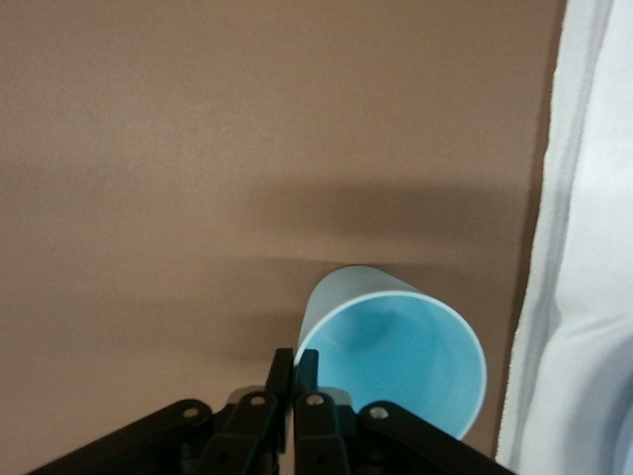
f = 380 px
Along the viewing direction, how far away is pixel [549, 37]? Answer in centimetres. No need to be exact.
20 cm, roughly.

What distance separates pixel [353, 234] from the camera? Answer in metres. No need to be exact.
The depth is 0.21 m.

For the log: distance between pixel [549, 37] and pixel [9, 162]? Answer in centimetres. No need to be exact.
About 29 cm, straight-line.

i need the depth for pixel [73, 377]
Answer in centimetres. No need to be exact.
Looks like 22 cm.

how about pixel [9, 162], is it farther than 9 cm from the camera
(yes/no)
Yes

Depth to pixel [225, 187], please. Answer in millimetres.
That's 208 mm.

